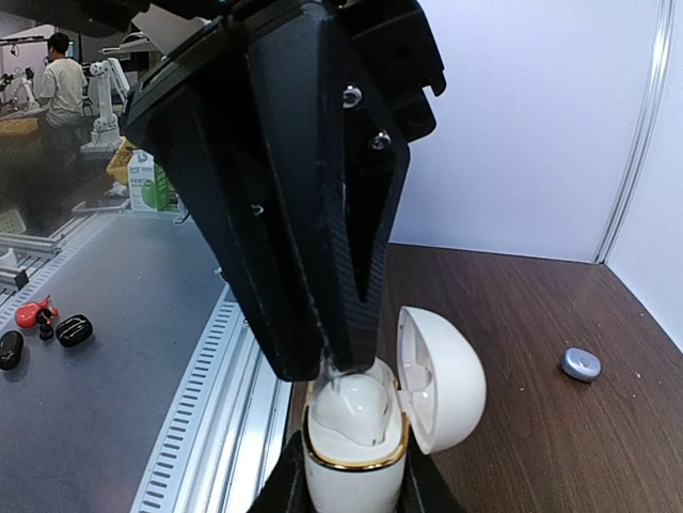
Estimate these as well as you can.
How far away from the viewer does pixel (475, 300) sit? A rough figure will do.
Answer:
23 inches
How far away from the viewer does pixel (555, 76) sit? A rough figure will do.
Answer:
23 inches
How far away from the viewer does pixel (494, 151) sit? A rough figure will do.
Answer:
27 inches
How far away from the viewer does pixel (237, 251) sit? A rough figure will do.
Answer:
3 inches
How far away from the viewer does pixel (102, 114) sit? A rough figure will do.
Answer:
40 inches
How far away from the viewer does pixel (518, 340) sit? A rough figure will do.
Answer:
19 inches
